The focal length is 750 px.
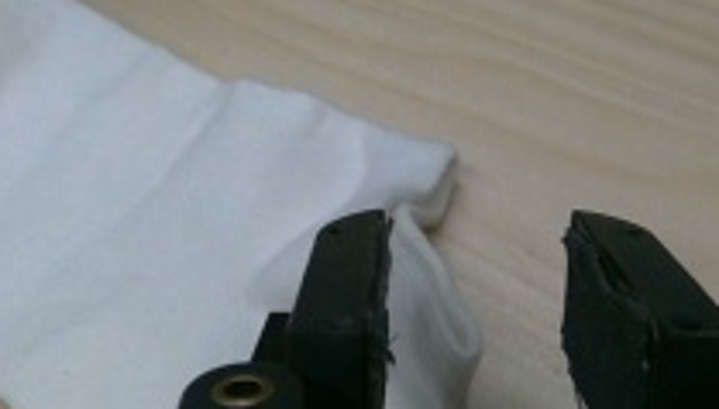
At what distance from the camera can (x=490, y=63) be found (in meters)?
0.170

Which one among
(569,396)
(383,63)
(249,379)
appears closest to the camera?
(249,379)

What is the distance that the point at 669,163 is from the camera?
0.487 ft

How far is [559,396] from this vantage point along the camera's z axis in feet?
0.409

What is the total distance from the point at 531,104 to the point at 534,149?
0.012 m

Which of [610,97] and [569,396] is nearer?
[569,396]

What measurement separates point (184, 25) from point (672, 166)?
0.121 metres

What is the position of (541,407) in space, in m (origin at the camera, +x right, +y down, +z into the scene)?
(0.031, 0.034, 0.124)

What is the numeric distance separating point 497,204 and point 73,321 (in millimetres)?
85

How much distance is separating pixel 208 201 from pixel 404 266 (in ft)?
0.161

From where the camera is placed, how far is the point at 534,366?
0.422 feet

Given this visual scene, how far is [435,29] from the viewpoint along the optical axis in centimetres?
17.9

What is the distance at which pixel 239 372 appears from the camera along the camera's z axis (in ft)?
0.234

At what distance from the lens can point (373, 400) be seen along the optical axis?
2.85 inches

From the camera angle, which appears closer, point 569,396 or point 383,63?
point 569,396

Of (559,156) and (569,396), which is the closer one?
(569,396)

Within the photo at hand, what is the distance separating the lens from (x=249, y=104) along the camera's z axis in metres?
0.166

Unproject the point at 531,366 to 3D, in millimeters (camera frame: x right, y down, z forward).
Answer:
(30, 28, 129)

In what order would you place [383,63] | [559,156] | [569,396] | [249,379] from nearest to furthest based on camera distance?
[249,379] → [569,396] → [559,156] → [383,63]

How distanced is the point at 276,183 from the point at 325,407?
0.087 m

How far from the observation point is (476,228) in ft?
0.480

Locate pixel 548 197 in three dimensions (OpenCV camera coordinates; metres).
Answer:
(0.038, -0.001, 0.148)

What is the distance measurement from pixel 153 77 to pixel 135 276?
0.054m
